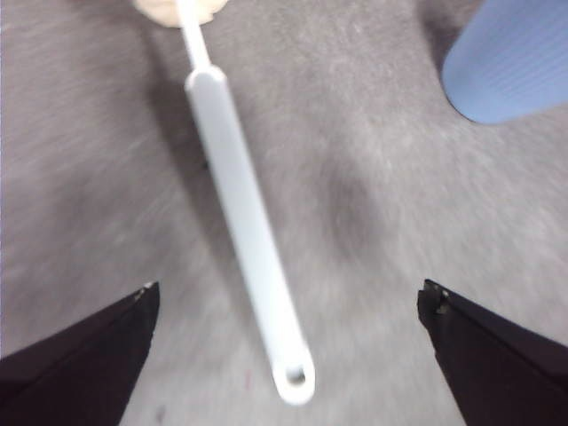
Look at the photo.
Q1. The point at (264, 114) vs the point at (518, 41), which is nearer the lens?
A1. The point at (518, 41).

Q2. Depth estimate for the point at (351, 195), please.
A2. 228 mm.

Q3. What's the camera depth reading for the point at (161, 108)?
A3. 219 mm.

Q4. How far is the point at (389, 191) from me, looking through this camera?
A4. 232 mm.

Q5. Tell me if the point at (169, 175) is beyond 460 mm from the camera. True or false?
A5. False.

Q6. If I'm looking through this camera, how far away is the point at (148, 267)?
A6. 204 mm.

